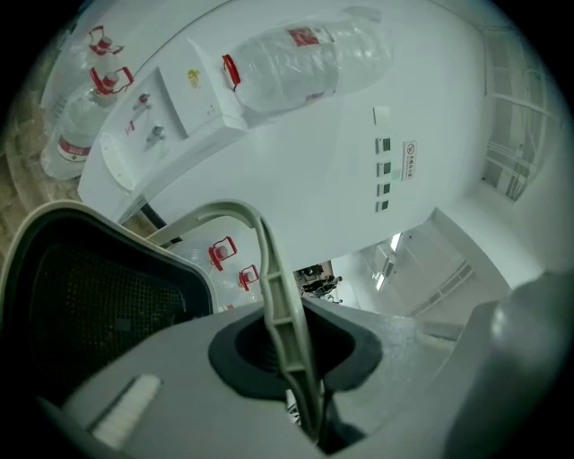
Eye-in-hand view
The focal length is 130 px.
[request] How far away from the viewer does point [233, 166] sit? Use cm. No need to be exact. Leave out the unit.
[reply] 55
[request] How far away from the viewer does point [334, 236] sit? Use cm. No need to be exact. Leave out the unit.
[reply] 91
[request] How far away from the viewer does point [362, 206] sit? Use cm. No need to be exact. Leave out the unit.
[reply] 78
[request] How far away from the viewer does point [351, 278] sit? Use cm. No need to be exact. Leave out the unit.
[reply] 514
